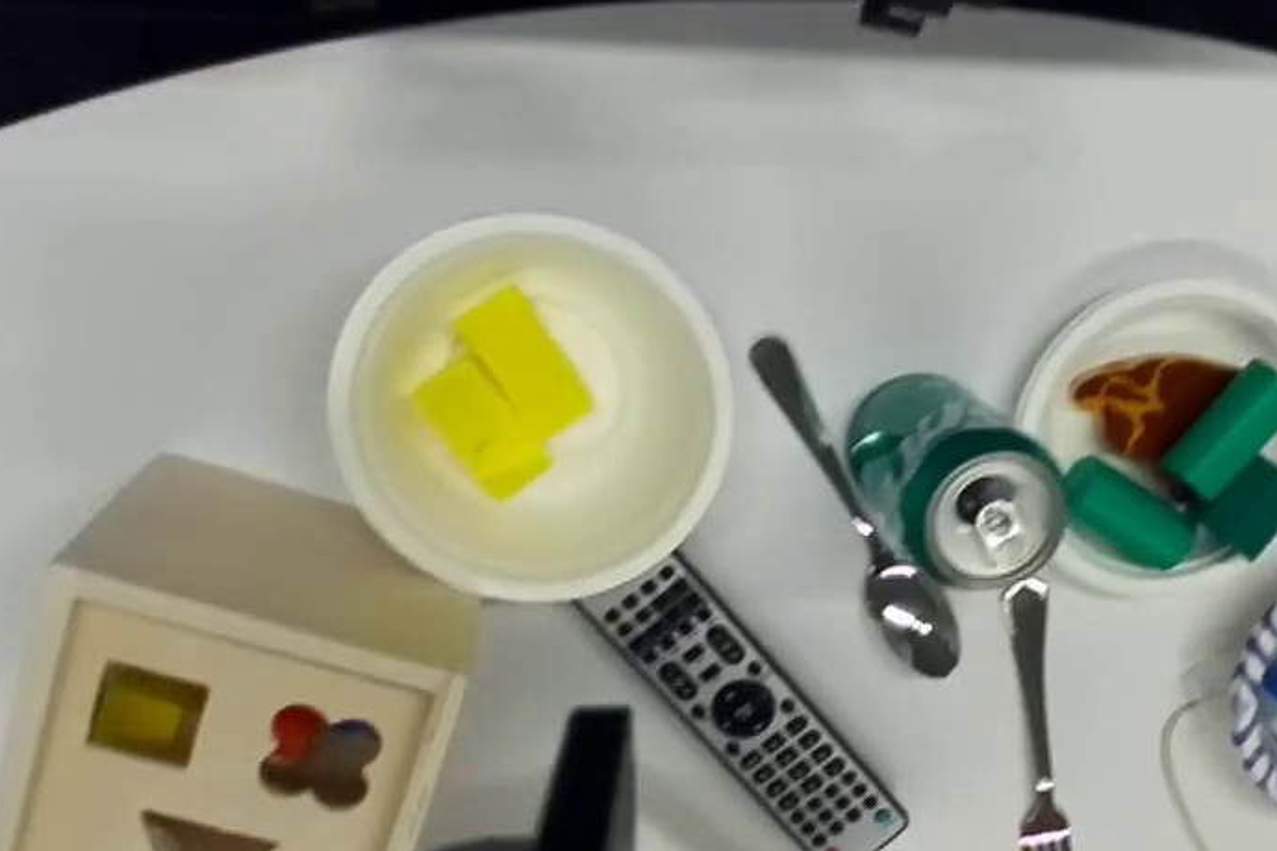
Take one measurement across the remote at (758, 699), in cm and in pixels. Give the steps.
Actual size ≈ 4.9 cm
Opposite edges: (709, 744), (786, 674)
Size in pixels = √((786 − 709)² + (744 − 674)²) = 104 px
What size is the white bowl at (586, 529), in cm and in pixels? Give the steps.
Actual size ≈ 15.7 cm
Opposite edges: (328, 406), (729, 406)
Size in pixels = 729 − 328 = 401 px
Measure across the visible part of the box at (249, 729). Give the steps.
Actual size ≈ 14.6 cm
Opposite edges: (23, 671), (434, 777)
Size in pixels = √((434 − 23)² + (777 − 671)²) = 424 px
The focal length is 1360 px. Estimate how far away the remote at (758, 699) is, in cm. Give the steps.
Distance = focal length × actual size / size in pixels = 1360 × 4.9 / 104 = 64.1 cm
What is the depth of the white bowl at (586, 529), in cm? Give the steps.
Distance = focal length × actual size / size in pixels = 1360 × 15.7 / 401 = 53.2 cm
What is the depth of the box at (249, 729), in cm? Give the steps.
Distance = focal length × actual size / size in pixels = 1360 × 14.6 / 424 = 46.8 cm
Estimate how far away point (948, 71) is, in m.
0.569
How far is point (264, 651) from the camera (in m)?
0.478
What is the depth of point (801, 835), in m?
0.667
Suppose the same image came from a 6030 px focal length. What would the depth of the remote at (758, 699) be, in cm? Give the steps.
Distance = focal length × actual size / size in pixels = 6030 × 4.9 / 104 = 284.1 cm
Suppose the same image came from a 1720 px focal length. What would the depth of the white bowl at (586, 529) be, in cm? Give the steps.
Distance = focal length × actual size / size in pixels = 1720 × 15.7 / 401 = 67.3 cm
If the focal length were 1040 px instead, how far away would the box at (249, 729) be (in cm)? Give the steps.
Distance = focal length × actual size / size in pixels = 1040 × 14.6 / 424 = 35.8 cm
